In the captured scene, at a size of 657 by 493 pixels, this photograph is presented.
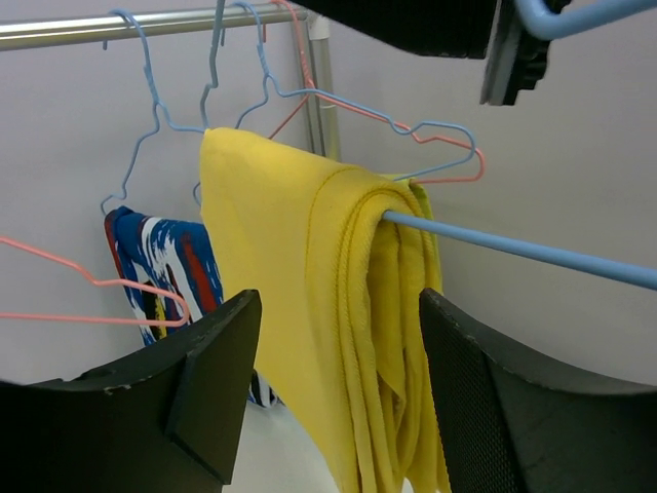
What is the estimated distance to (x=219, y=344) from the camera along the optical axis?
10.3cm

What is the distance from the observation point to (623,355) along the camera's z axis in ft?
1.67

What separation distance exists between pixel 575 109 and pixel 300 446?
1.687 feet

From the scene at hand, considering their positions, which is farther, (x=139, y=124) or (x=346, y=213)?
(x=139, y=124)

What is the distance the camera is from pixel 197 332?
0.10 meters

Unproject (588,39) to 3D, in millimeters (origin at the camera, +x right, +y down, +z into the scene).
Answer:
(263, -214, 408)

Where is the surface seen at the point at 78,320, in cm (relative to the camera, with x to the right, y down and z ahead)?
(-37.7, 10.9, 58.7)

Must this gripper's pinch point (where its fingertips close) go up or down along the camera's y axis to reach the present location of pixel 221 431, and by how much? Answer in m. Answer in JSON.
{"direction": "down", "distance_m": 0.029}

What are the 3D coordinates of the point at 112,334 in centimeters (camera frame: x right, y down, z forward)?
(-35.8, 14.1, 64.3)

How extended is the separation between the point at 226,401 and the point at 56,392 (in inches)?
2.68

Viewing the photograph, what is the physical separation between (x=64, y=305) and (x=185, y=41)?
0.42m

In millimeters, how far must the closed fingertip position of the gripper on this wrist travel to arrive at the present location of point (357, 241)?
26

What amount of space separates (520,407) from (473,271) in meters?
0.60

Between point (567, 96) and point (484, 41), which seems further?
point (567, 96)

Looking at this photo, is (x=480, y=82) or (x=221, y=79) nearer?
(x=480, y=82)

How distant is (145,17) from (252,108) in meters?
0.33

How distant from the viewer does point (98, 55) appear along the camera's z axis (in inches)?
20.36

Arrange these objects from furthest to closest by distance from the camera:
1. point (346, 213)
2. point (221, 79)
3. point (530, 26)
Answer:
1. point (221, 79)
2. point (346, 213)
3. point (530, 26)

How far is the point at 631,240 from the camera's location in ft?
1.48

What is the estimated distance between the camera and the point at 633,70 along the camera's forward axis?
0.39 meters

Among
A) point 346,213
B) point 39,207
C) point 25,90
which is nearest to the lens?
point 346,213

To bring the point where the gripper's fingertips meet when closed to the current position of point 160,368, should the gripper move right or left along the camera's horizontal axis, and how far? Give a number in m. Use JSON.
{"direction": "left", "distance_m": 0.034}

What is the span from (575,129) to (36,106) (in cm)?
64.5

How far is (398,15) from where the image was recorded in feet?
0.31

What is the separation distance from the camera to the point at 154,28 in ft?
1.19

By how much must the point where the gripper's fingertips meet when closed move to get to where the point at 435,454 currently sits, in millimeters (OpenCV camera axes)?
(50, 84, 48)

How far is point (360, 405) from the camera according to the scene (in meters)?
0.17
